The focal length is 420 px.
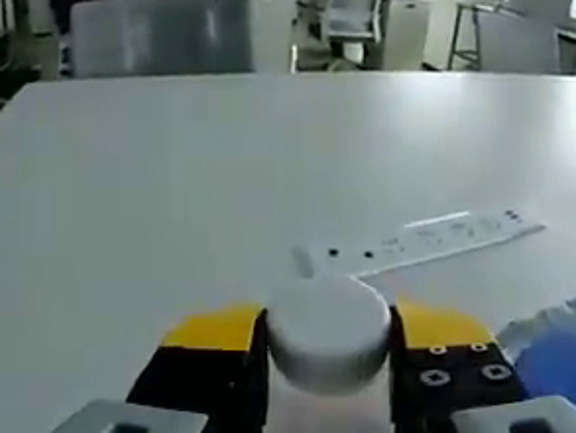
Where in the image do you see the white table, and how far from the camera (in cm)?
(140, 211), 42.4 cm

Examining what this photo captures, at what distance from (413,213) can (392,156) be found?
13.6cm

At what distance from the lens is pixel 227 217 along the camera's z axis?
42.9 cm

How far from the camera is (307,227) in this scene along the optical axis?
0.422 metres

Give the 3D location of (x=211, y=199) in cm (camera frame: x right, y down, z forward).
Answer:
(-8.4, -1.7, 45.2)

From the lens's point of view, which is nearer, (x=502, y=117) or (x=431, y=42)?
(x=502, y=117)

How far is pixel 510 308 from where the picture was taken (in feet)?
1.077

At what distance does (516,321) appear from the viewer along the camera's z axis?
0.295 m

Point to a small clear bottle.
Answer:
(327,416)

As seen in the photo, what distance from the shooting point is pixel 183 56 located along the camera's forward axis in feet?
2.831

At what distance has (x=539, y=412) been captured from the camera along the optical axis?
0.186 ft

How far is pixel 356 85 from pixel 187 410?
2.675 ft

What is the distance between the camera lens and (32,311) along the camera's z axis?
294 mm

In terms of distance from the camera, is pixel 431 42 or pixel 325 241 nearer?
pixel 325 241

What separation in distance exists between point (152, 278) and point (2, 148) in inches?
14.26

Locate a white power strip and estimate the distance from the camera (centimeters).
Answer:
[419,241], 41.0 centimeters

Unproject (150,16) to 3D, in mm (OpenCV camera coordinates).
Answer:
(-319, -426, 814)

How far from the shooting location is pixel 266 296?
34.3 centimetres

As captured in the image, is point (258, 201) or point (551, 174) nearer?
point (258, 201)
